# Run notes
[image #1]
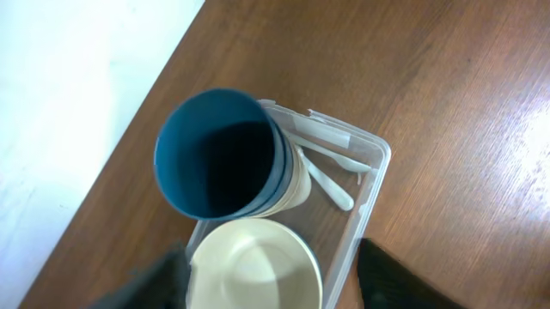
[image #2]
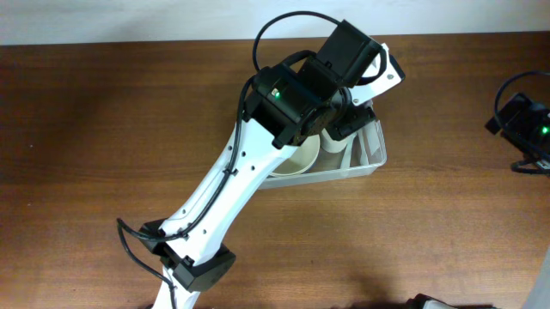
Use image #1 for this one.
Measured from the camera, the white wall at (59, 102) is 0.408 m away.
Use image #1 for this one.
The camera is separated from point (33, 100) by 0.376 m.
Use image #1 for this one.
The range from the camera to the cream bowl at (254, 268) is 0.396 m.
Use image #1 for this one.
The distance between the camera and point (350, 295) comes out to 0.387 m.
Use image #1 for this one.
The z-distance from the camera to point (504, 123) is 0.383 m.
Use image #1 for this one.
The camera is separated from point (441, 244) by 0.372 m.
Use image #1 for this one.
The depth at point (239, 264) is 0.401 m.
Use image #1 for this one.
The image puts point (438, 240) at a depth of 0.374 m.
